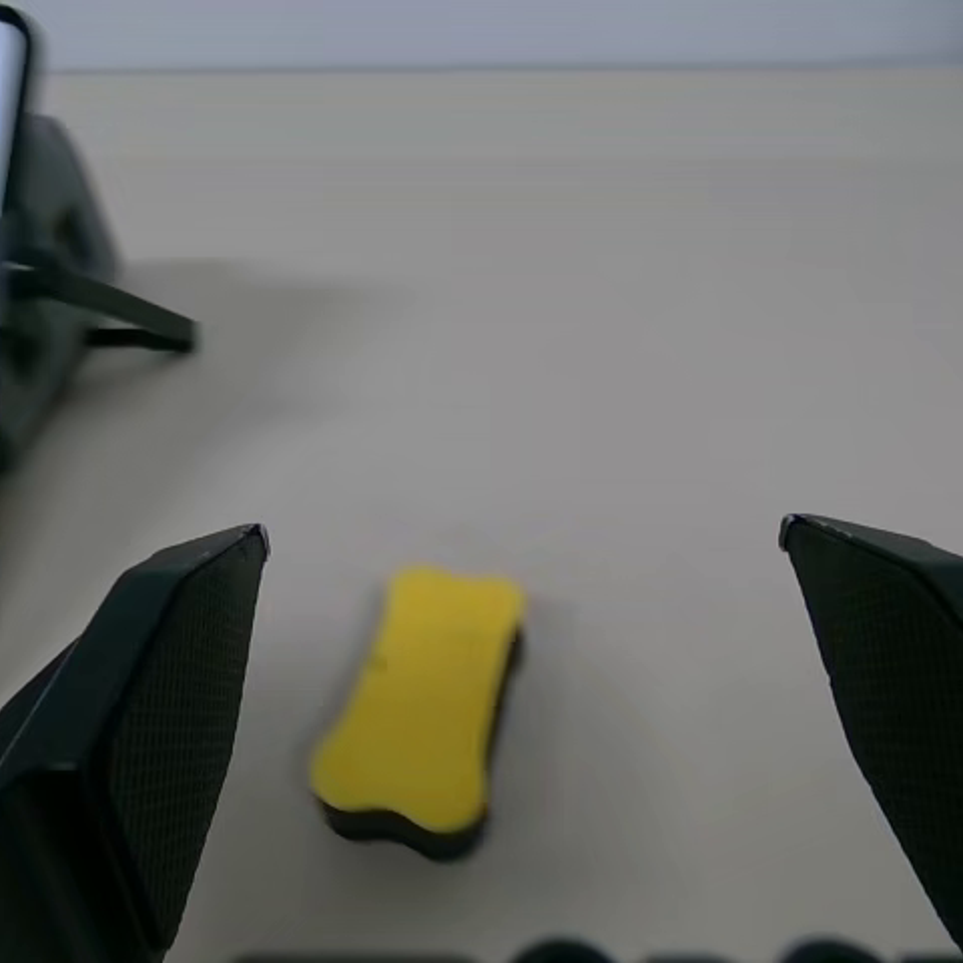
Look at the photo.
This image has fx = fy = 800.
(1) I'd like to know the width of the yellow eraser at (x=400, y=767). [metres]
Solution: 0.033 metres.
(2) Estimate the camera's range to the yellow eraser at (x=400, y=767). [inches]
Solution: 6.6 inches.
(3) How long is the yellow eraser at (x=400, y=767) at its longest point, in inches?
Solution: 2.5 inches.
